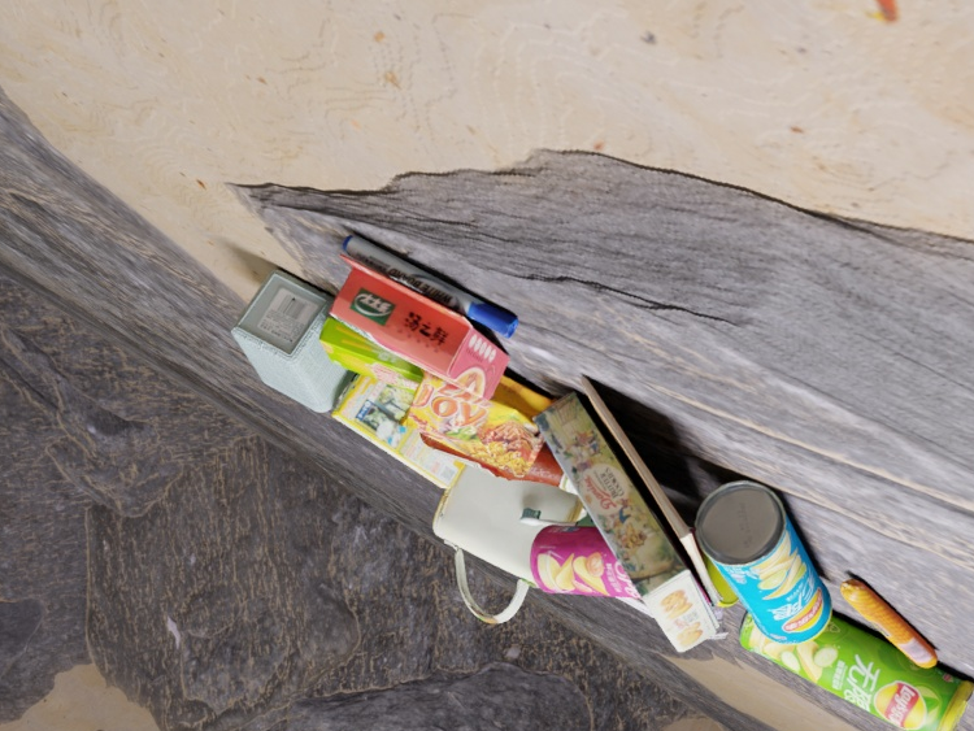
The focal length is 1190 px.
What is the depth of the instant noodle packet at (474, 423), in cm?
102.5
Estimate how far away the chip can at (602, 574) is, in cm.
113.2
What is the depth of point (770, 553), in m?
0.939
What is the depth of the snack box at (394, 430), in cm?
119.9
